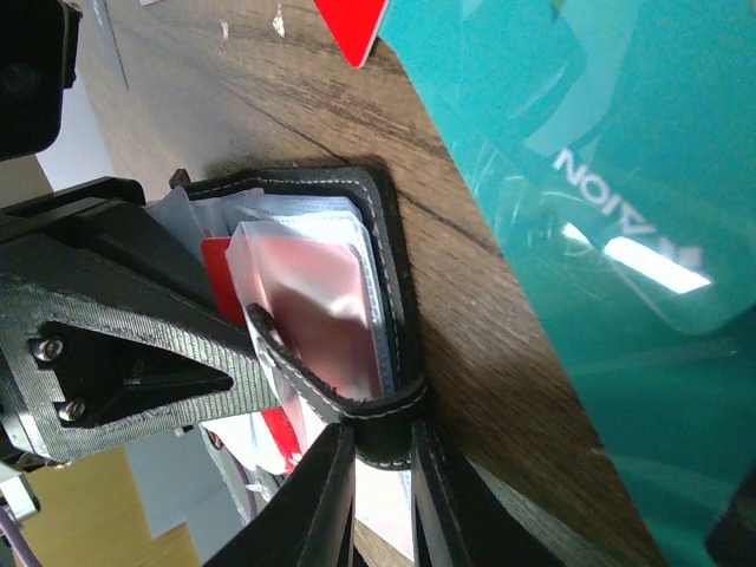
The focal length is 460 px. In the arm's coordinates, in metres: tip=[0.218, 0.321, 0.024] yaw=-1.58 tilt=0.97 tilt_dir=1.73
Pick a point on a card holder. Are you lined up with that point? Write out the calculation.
Card holder: pixel (382, 422)
Going straight down, the gripper lands at: (383, 449)
Error right in the picture ≈ 0.001 m
Error up in the picture ≈ 0.010 m
Picture right, in the arm's axes = (cos(yaw), sin(yaw)) = (cos(-1.58), sin(-1.58)) = (-0.009, -1.000)
Picture up, in the arm's axes = (-sin(yaw), cos(yaw)) = (1.000, -0.009)
Move = error right * picture right + error up * picture up = 0.001 * (-0.009, -1.000) + 0.010 * (1.000, -0.009) = (0.010, -0.001) m
Target = tip + move = (0.218, 0.321) + (0.010, -0.001) = (0.228, 0.320) m
Distance to move = sqrt(0.010^2 + (-0.001)^2) = 0.010 m
Lined up (within 0.02 m)? 0.010 < 0.02, so yes
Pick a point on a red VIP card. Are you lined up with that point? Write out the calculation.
Red VIP card: pixel (352, 20)
Going straight down, the gripper lands at: (383, 449)
Error right in the picture ≈ -0.019 m
Error up in the picture ≈ 0.076 m
Picture right, in the arm's axes = (cos(yaw), sin(yaw)) = (cos(-1.58), sin(-1.58)) = (-0.009, -1.000)
Picture up, in the arm's axes = (-sin(yaw), cos(yaw)) = (1.000, -0.009)
Move = error right * picture right + error up * picture up = -0.019 * (-0.009, -1.000) + 0.076 * (1.000, -0.009) = (0.076, 0.018) m
Target = tip + move = (0.218, 0.321) + (0.076, 0.018) = (0.294, 0.339) m
Distance to move = sqrt(0.076^2 + 0.018^2) = 0.078 m
Lined up (within 0.02 m)? 0.078 >= 0.02, so no
